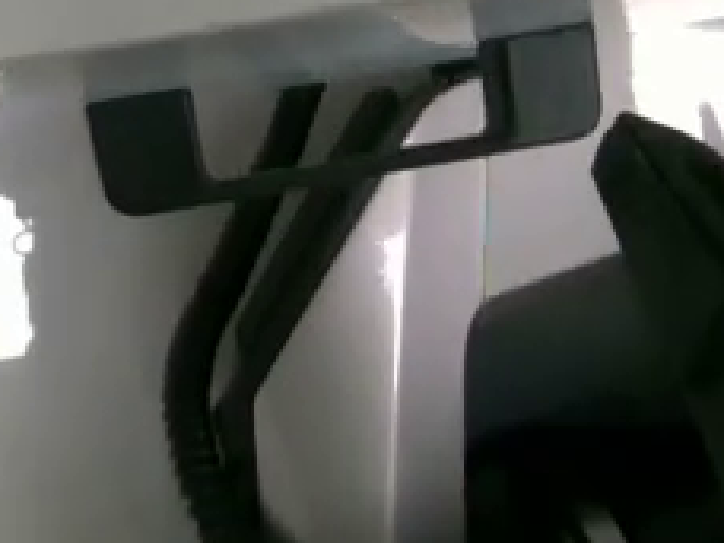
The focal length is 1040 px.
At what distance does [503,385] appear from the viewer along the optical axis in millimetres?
420

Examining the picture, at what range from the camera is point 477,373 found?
41.5 cm

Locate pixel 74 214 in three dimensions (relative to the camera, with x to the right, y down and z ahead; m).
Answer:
(-0.161, -0.032, 0.567)

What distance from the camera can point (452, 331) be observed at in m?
0.403

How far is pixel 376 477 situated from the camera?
15.88 inches

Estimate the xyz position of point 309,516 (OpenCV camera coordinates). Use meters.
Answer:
(-0.022, 0.094, 0.409)

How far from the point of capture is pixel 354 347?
0.398 metres

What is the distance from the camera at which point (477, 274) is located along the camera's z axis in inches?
15.98

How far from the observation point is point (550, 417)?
43.3cm

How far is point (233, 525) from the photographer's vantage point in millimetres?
404

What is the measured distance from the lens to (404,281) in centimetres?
39.6
